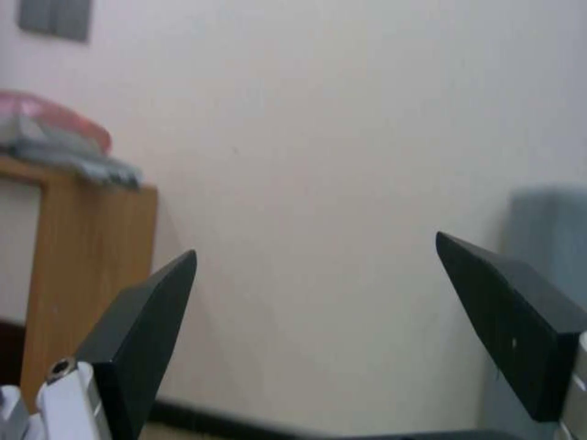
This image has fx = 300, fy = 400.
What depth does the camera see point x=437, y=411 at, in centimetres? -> That's 73.9 cm.
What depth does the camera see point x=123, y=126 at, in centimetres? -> That's 73.0 cm.
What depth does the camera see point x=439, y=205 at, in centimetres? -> That's 72.2 cm.
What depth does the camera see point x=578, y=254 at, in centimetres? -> That's 55.5 cm.
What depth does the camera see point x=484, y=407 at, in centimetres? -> That's 69.8 cm.
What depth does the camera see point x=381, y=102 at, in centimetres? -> That's 71.7 cm.
